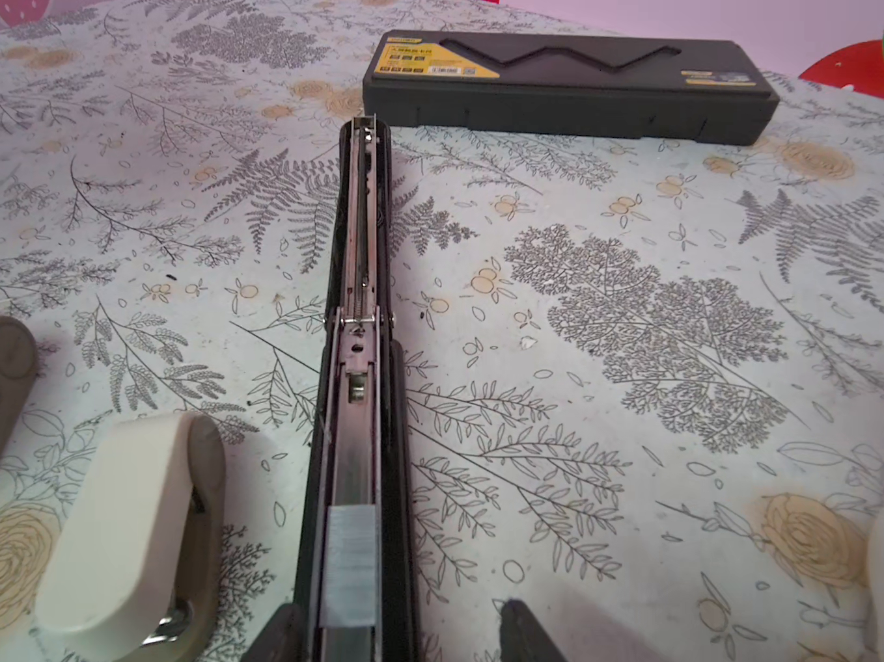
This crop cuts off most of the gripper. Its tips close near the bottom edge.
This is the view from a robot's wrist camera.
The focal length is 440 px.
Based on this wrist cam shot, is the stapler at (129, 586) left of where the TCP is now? Yep.
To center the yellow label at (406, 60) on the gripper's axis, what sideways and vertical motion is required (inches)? right 0.3, then up 5.2
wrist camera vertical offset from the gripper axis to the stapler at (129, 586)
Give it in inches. up 0.3
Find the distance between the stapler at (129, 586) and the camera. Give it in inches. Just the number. 3.7
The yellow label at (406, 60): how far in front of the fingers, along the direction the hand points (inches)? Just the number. 11.2
